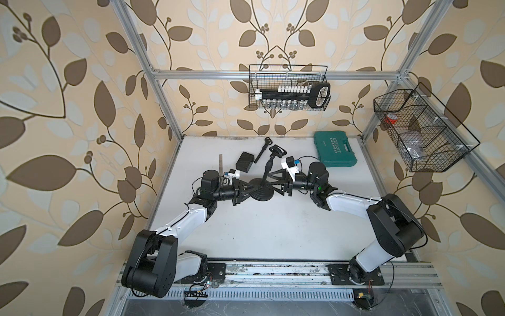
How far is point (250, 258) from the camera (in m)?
0.79
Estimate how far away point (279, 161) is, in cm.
71.2
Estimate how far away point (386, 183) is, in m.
1.07
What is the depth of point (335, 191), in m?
0.67
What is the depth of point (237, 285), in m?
0.73
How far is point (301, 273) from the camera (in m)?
0.77
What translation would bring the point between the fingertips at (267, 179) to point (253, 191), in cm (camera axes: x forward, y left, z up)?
-1.5, 5.6, -4.4
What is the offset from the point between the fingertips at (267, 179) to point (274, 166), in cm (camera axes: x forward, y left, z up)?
-6.3, -2.4, 5.9
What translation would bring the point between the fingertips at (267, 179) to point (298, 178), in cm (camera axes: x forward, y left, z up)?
-4.1, -11.8, 0.9
